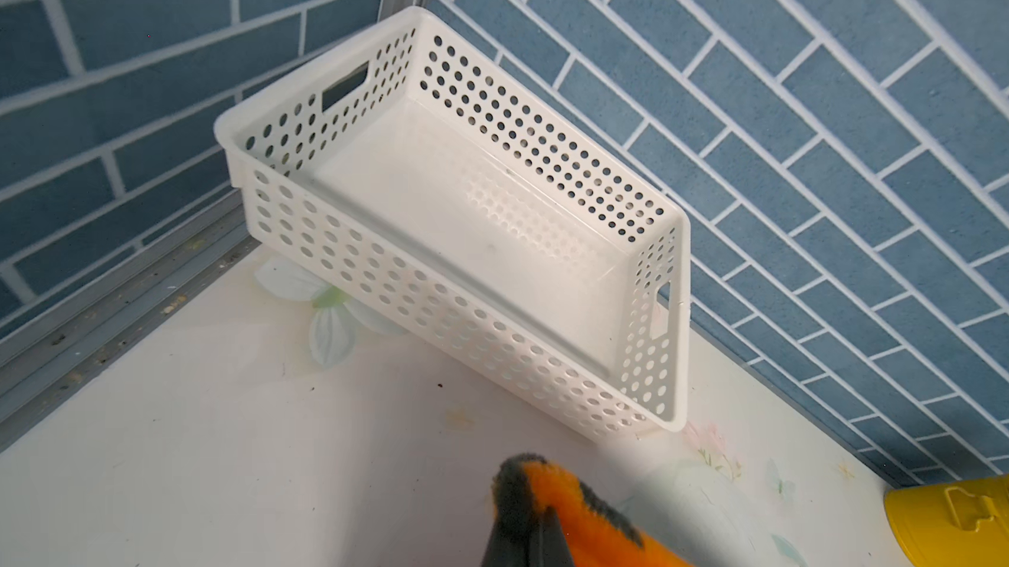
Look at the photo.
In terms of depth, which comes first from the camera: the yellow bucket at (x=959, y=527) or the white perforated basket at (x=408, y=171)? the white perforated basket
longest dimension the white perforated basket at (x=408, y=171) roughly 0.345 m
